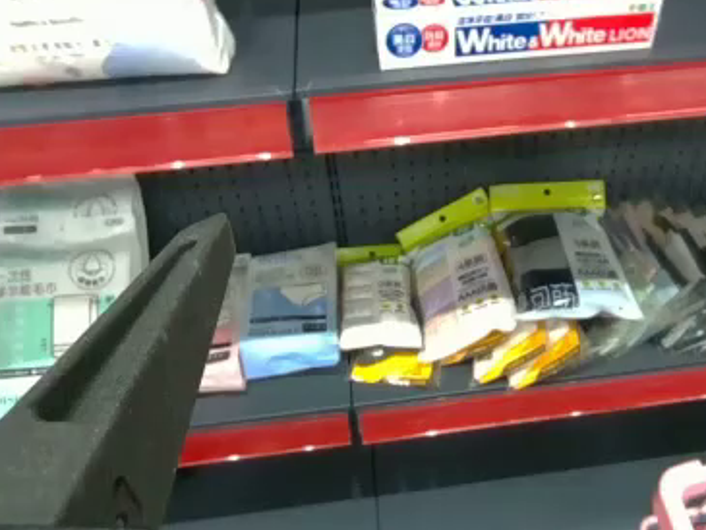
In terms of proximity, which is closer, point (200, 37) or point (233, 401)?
point (200, 37)

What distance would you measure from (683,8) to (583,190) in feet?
1.15

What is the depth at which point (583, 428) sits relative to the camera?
108.3 centimetres

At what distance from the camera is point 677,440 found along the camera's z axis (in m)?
1.05

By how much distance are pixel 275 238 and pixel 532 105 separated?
0.56m

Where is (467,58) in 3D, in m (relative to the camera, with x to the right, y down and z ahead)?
(0.084, -0.152, 0.462)

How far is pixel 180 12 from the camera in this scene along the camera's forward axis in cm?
44.7

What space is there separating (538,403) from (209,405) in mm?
394

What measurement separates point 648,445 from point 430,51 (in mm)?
881

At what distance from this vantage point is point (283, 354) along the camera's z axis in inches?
31.02

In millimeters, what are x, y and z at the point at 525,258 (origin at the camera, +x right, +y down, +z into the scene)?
(212, -8, 764)

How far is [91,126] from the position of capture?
463 millimetres

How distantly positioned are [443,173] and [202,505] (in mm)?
696

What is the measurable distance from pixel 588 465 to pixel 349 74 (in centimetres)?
85.9

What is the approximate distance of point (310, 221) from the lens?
927 millimetres

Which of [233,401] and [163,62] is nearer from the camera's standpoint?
[163,62]

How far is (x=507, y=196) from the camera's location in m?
0.85

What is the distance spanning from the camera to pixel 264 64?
48.8 cm

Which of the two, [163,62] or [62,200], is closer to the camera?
[163,62]

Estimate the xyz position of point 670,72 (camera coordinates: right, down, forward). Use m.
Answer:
(0.233, -0.142, 0.442)

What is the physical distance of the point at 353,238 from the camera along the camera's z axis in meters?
0.96
